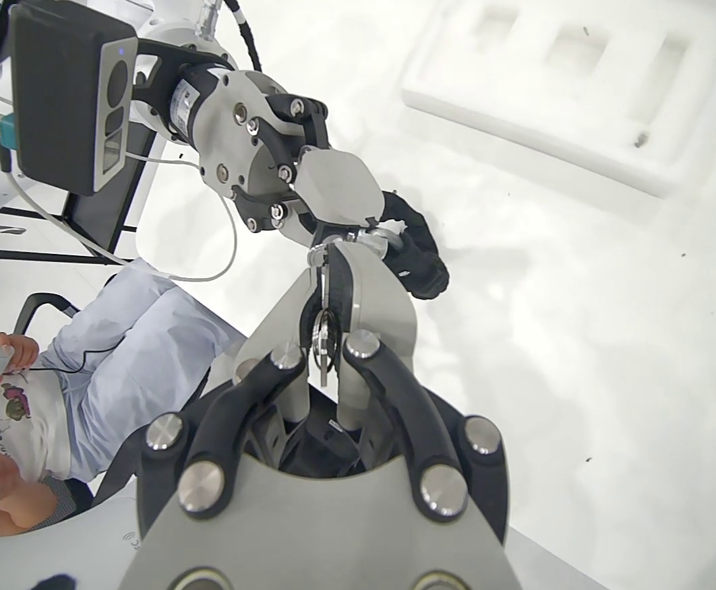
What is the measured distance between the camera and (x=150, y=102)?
0.18 m

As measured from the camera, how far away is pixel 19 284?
1.79 m

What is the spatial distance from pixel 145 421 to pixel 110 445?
3.57 inches

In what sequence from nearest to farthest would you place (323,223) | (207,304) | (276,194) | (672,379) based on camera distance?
(323,223) → (276,194) → (672,379) → (207,304)

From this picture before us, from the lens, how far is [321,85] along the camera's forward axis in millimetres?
441

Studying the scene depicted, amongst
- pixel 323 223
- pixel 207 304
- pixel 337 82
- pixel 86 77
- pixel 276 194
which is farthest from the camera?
pixel 207 304

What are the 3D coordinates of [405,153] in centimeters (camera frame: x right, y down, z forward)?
(6.0, -18.3, 40.4)

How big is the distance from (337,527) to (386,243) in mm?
125

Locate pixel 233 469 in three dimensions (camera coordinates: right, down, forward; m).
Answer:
(-0.024, 0.034, 0.063)

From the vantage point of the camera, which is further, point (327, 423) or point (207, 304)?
point (327, 423)

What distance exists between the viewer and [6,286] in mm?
1821

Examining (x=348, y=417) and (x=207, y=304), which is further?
(x=207, y=304)

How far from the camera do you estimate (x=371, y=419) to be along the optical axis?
88 millimetres

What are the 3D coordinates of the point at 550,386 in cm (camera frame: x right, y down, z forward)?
(20.4, 9.7, 35.7)

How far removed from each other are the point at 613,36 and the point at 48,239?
100.59 inches

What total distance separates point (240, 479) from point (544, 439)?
1.278 ft

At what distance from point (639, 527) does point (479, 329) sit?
9.93 inches

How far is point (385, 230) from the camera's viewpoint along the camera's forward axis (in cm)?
16.5

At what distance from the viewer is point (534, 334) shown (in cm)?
36.1

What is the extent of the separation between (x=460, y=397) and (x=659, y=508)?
217 millimetres

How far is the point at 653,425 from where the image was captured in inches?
12.74

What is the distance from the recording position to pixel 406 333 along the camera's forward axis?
3.98 inches

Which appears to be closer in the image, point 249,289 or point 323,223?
point 323,223
